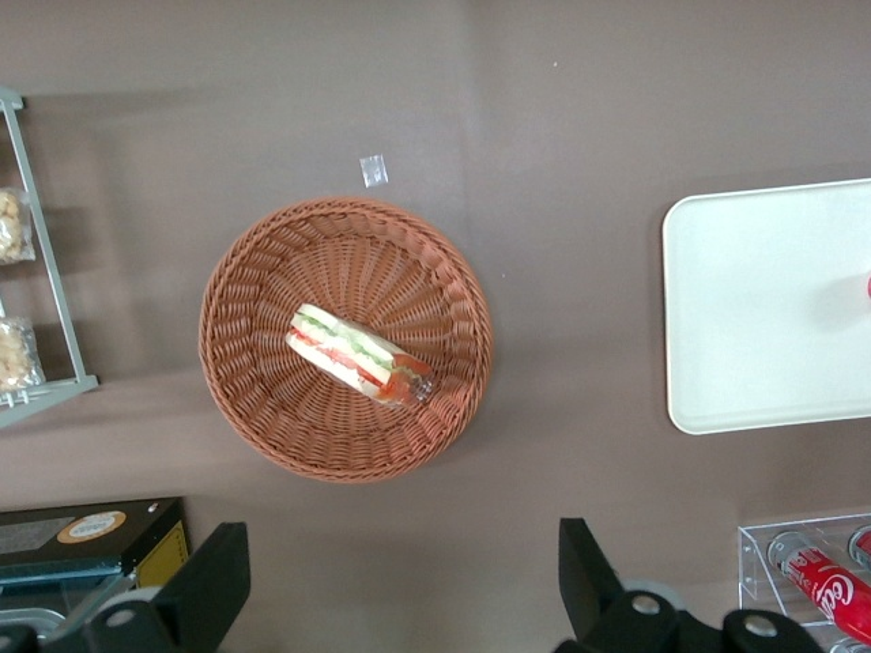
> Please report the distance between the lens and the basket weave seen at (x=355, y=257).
Depth: 55.8 cm.
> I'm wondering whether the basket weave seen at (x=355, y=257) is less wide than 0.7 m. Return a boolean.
True
